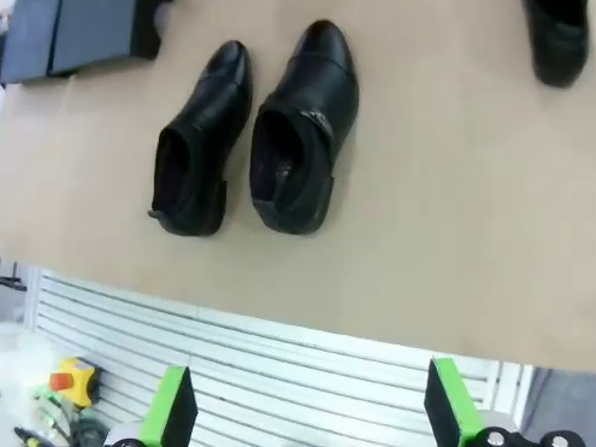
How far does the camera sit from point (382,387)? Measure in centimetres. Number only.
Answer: 58.5
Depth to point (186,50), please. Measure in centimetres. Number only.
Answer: 64.1
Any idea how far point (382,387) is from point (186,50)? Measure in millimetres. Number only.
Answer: 590
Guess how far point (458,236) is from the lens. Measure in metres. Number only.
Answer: 0.450
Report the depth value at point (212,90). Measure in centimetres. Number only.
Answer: 53.7
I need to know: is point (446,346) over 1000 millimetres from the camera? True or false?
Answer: false
